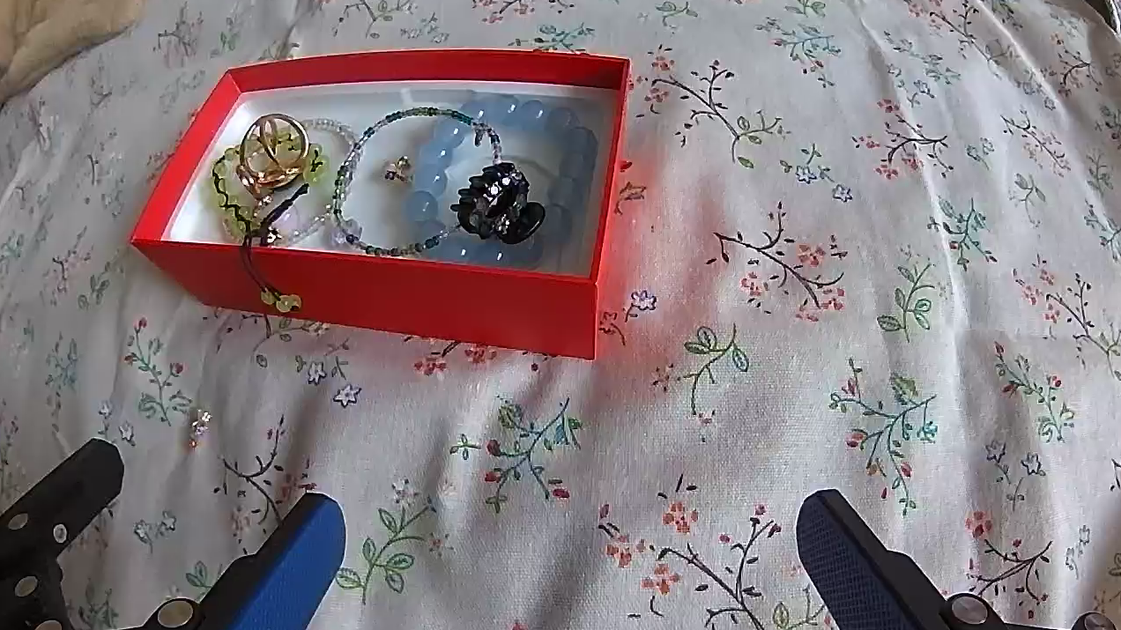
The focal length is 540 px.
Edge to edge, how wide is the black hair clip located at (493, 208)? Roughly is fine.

Around 2 centimeters

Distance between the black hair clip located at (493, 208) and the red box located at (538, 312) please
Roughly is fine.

Around 3 centimeters

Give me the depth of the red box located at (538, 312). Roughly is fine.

Around 16 centimeters

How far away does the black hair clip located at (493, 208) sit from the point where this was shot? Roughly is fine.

Around 16 centimeters

